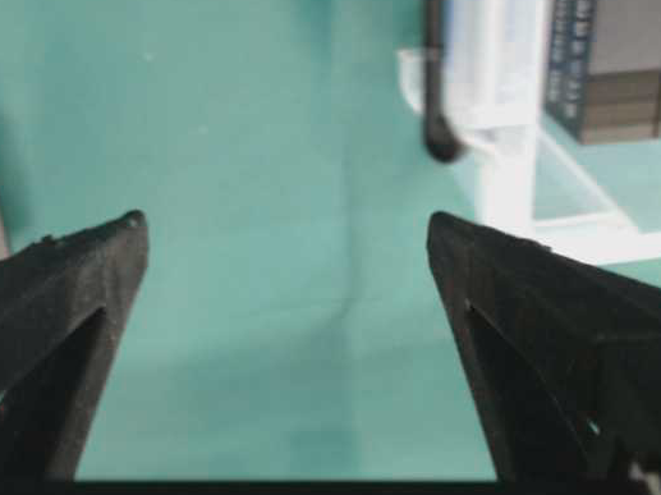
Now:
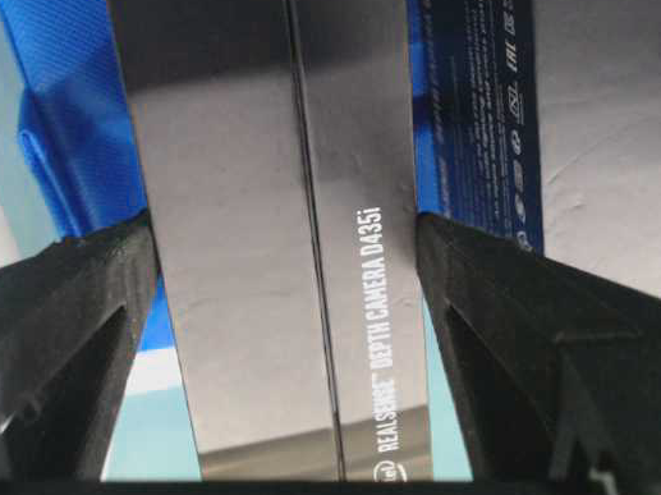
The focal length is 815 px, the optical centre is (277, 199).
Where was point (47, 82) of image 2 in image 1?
out of view
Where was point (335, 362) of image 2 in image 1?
out of view
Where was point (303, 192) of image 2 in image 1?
out of view
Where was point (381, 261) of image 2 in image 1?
out of view
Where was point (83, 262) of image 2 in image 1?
on the gripper
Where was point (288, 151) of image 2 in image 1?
out of view
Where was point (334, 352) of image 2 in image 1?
out of view
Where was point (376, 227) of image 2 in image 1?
out of view
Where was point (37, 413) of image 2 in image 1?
on the gripper
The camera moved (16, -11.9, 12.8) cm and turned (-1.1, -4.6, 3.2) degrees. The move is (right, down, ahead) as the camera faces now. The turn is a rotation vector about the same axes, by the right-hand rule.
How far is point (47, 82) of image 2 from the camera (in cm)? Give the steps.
In image 1: out of view, so can't triangulate
Depth by eye ≈ 20.3 cm
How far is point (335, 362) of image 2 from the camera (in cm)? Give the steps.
In image 1: out of view, so can't triangulate
Depth by eye ≈ 16.8 cm
